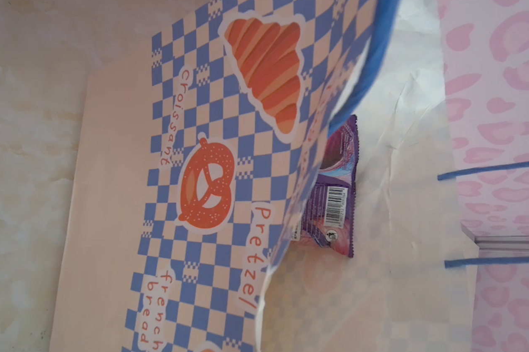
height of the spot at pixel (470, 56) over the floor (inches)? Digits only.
7.1
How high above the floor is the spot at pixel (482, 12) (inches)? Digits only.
8.3
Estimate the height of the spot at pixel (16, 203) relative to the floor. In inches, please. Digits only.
0.0
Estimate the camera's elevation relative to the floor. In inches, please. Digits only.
12.9
